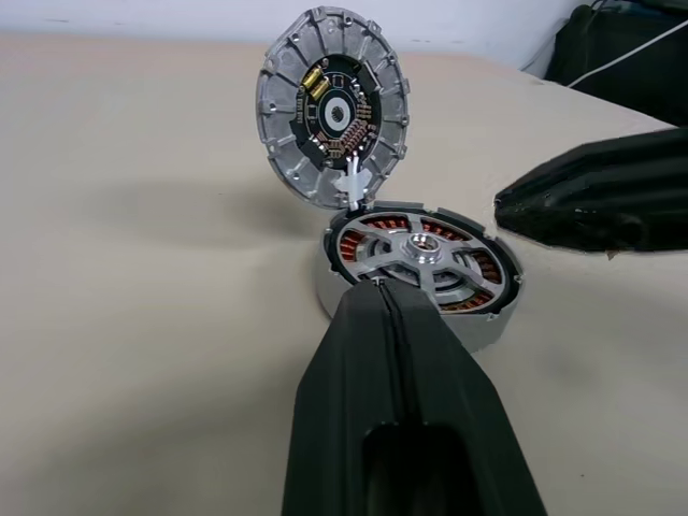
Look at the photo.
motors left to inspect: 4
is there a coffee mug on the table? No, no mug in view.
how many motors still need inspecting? There are 4 motors left to inspect.
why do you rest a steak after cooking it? Resting helps the meat hold onto its juices when you cut it.
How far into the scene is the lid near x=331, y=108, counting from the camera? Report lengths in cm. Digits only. 19.7
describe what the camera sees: An opened round motor with copper windings sits on a pale tabletop, its circuit-board cover standing upright behind it and two black gripper fingers in the foreground.
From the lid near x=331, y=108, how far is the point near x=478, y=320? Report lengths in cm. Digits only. 11.6
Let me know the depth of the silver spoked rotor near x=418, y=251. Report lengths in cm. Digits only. 18.2
